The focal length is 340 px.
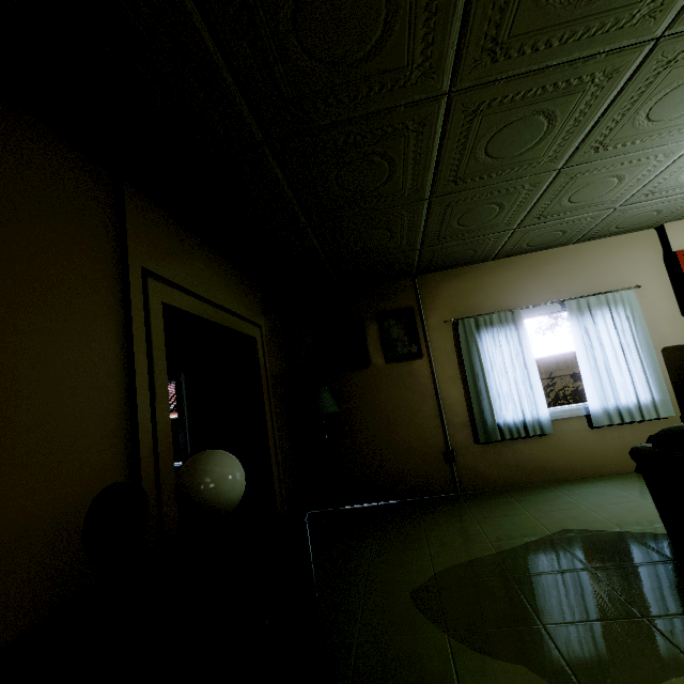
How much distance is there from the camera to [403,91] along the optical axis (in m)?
1.72

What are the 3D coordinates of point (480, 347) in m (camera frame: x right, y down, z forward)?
(1.75, 0.07, 4.33)

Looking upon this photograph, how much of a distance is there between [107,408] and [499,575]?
8.65 ft

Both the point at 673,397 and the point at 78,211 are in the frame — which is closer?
the point at 78,211

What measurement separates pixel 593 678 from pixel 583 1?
287cm

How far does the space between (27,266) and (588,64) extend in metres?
2.77

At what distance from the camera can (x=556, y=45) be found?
161 centimetres

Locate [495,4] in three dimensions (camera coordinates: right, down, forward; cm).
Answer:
(62, -137, 139)

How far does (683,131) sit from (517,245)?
5.68 feet

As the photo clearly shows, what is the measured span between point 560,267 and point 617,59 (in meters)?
3.01

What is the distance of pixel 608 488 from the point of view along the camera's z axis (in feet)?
11.6

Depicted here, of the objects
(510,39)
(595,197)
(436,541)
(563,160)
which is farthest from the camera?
(595,197)

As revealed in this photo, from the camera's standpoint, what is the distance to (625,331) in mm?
4090

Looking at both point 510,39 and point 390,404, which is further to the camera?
point 390,404

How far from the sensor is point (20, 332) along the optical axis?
1303mm

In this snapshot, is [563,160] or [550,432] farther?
[550,432]

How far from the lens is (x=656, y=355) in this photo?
13.3ft

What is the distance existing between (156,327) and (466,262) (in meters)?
3.71

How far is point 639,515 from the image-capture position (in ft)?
9.39

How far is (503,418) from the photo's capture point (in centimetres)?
417

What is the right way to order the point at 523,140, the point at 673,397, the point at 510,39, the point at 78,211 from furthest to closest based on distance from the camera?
the point at 673,397 → the point at 523,140 → the point at 78,211 → the point at 510,39

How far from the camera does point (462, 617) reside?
6.52ft

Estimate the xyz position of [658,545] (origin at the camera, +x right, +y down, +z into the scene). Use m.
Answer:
(2.21, 1.42, 2.38)
